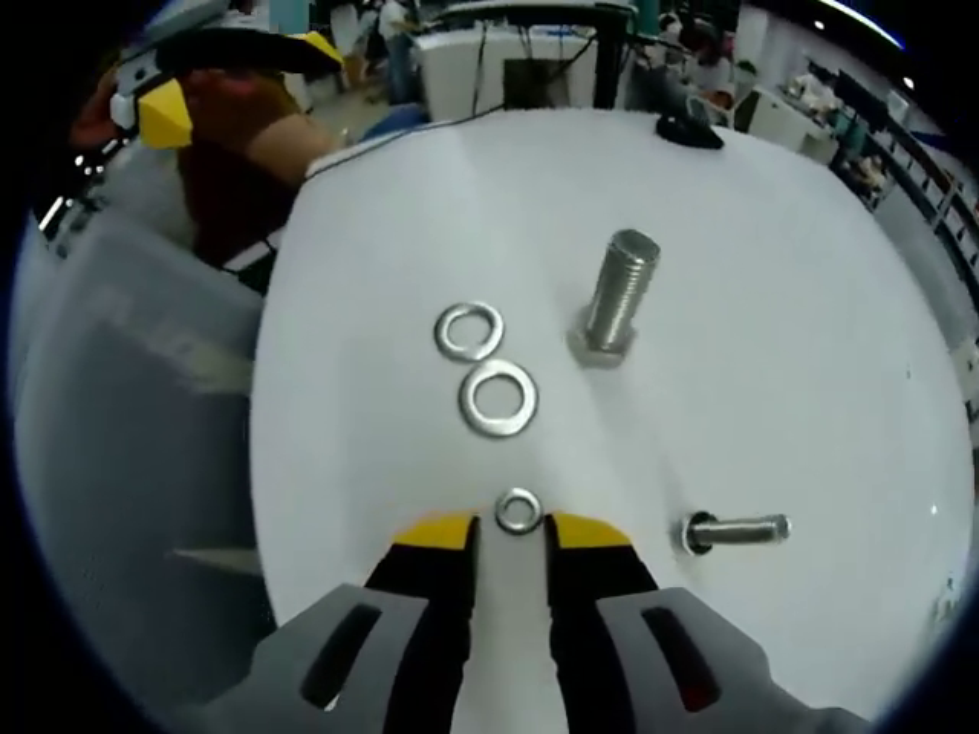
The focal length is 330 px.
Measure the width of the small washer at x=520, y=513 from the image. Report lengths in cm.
1.9 cm
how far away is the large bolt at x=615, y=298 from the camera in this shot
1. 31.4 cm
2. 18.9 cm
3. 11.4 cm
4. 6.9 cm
3
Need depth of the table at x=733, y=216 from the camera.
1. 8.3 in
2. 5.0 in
1
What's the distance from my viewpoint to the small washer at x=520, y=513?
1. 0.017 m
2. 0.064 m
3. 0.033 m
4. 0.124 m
4
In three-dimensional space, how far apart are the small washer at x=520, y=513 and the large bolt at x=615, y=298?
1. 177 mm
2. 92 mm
2
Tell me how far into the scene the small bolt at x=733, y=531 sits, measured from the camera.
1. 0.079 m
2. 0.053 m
1
